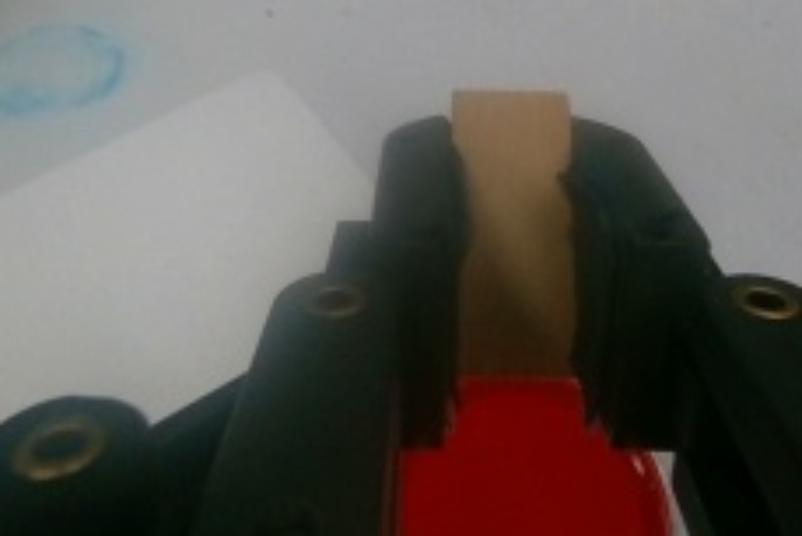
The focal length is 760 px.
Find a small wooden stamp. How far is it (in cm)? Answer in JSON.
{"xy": [509, 201], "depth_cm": 9.8}
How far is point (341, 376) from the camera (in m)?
0.06
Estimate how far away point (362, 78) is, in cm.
29.1
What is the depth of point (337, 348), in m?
0.07
